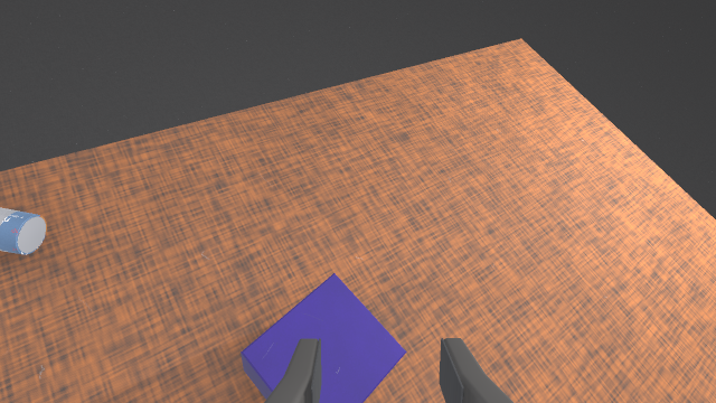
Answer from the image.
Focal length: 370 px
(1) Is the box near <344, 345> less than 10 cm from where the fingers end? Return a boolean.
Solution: True
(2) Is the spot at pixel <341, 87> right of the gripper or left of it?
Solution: Left
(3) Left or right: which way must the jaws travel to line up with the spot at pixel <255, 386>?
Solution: Left
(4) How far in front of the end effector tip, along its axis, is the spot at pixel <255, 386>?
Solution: 8.2 cm
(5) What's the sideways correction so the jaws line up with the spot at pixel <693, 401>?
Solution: Right 26.5 cm
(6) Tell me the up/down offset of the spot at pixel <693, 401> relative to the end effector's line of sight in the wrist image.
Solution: Down 13.3 cm
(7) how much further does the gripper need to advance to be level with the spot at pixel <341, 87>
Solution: 28.6 cm
